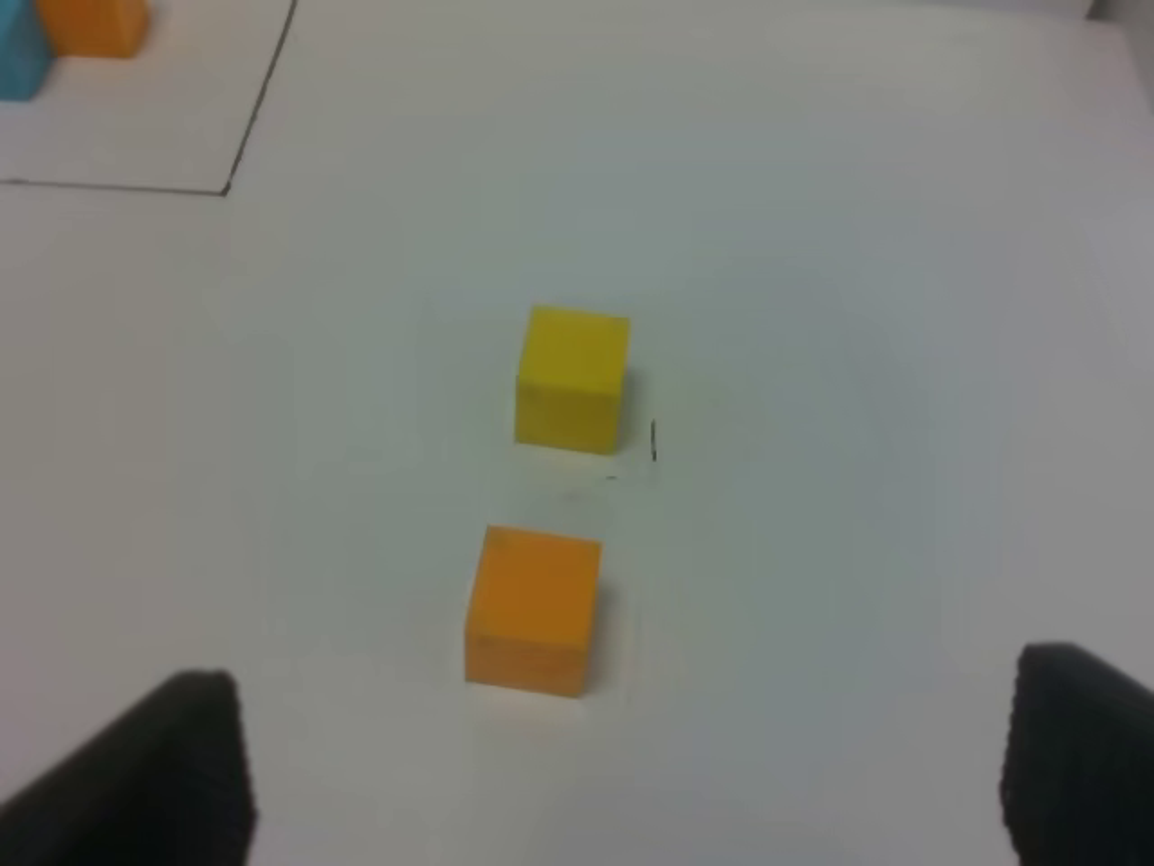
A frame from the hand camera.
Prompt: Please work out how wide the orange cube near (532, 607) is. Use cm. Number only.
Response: 4.1

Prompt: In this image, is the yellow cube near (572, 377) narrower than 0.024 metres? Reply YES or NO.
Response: NO.

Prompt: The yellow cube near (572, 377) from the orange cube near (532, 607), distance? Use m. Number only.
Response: 0.100

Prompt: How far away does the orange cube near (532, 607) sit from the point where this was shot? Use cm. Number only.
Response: 36.3

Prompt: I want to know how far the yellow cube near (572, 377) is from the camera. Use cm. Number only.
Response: 42.3

